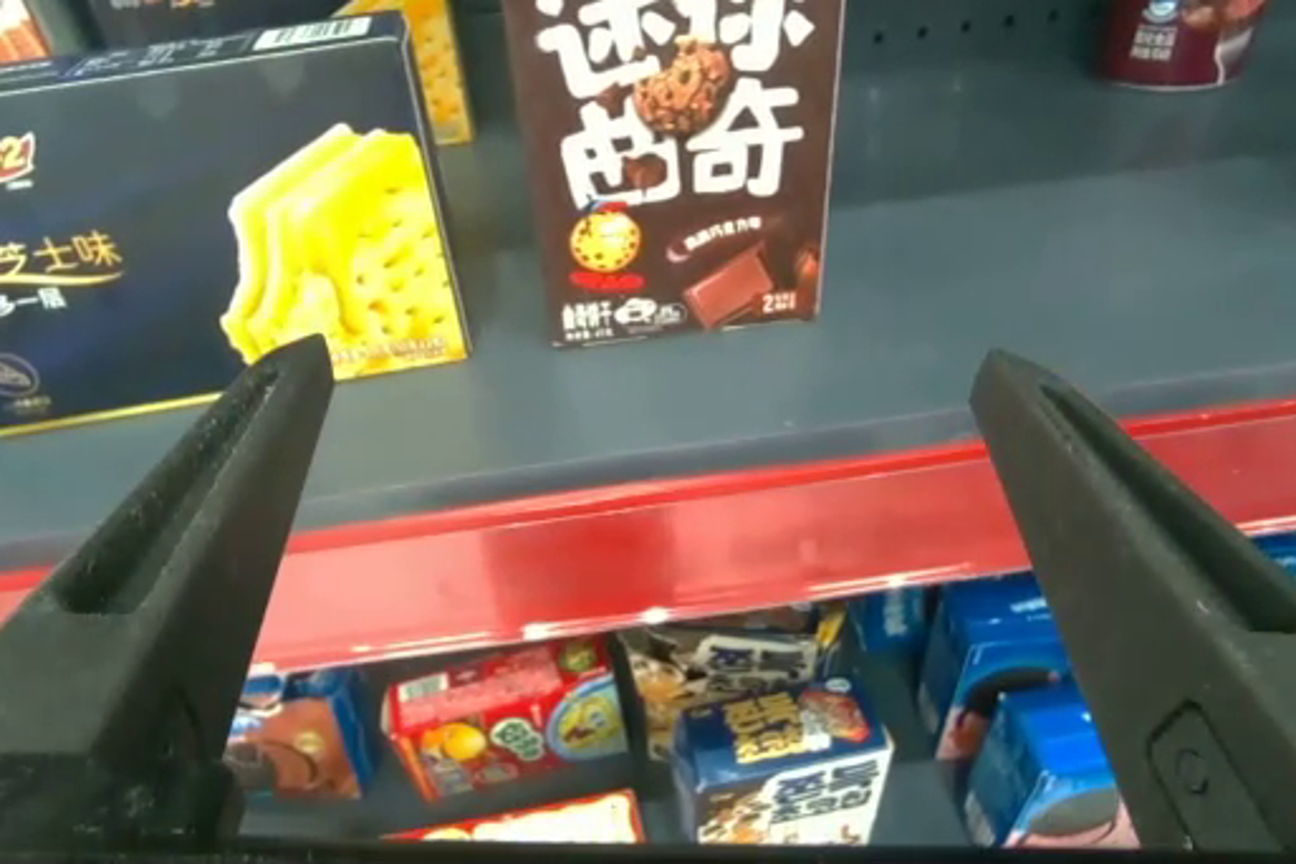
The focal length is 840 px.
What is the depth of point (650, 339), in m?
0.287
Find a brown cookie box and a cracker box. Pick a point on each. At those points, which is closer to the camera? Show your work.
Brown cookie box: pixel (673, 46), depth: about 22.6 cm
Cracker box: pixel (504, 716), depth: about 54.5 cm
Compare the depths: 22.6 < 54.5
Closer to the camera: brown cookie box
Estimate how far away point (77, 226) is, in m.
0.241
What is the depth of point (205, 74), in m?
0.220
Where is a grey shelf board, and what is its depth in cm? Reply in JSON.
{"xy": [1087, 223], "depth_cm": 32.5}
